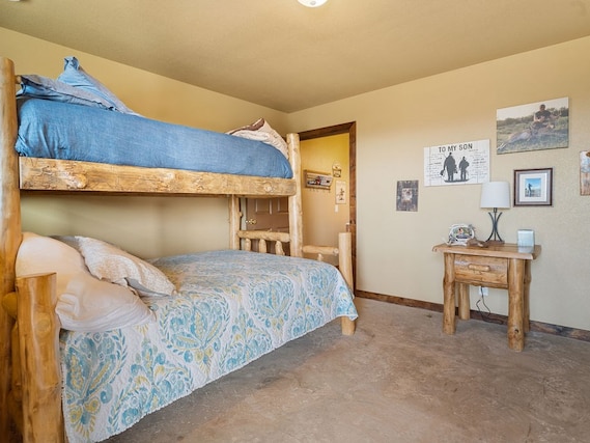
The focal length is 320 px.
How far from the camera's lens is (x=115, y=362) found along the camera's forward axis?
1286 mm

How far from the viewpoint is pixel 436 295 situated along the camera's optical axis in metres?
3.29

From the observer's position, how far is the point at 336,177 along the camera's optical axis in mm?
5422

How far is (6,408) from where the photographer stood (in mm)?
1391

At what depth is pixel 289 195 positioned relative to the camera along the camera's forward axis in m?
2.76

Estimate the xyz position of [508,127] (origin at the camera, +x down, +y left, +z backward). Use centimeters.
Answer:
(-84, -190, -281)

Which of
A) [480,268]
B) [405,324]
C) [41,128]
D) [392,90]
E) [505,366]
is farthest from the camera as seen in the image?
[392,90]

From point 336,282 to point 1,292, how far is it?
1959 millimetres

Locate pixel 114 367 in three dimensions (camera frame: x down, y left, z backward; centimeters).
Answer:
(58, 72, -128)

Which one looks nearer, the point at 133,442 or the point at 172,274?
the point at 133,442

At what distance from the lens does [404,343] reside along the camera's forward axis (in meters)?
2.51

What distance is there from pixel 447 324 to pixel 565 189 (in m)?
1.47

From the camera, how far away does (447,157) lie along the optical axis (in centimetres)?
316

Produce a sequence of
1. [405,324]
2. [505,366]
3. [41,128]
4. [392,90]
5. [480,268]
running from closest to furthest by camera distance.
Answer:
[41,128], [505,366], [480,268], [405,324], [392,90]

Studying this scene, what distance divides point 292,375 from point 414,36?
260 cm

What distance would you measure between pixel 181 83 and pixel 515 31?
299 centimetres

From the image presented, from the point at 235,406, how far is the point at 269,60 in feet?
8.72

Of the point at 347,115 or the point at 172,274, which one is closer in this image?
the point at 172,274

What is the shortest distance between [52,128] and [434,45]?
106 inches

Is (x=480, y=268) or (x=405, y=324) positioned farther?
(x=405, y=324)

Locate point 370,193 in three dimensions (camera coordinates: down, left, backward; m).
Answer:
(-0.33, -0.89, -3.72)

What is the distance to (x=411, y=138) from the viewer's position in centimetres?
340

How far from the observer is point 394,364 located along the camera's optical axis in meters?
2.17
